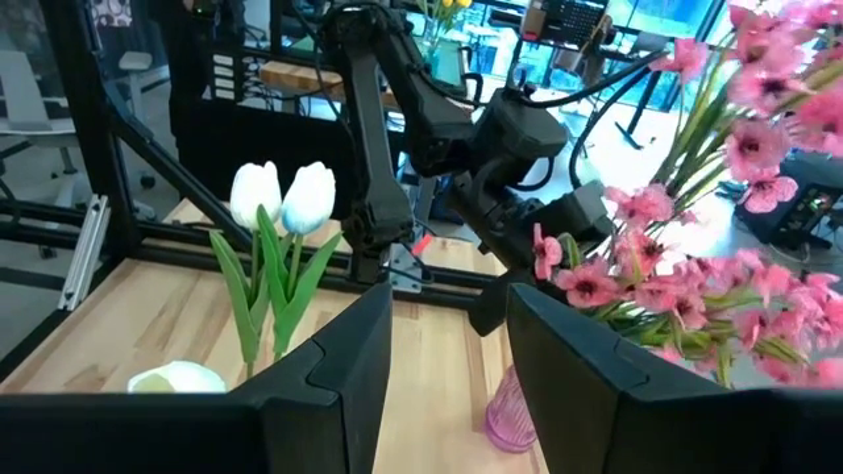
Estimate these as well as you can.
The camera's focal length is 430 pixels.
In a per-half count of items, which half's total, left or right, does the broad leaf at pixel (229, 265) not add to?
right
If a robot asked for the rightmost of the pink vase and the broad leaf picked the pink vase, did it make a mistake?
no
Should the photographer's focus distance for the broad leaf be set farther or nearer compared with that for the pink vase?
nearer
Suppose the pink vase stays put and the gripper edges right from the camera's view. Does the gap between them shrink?
yes
If each object's y is its pixel distance from the top edge of the image, which is farther from zero, the broad leaf or the pink vase?
the pink vase
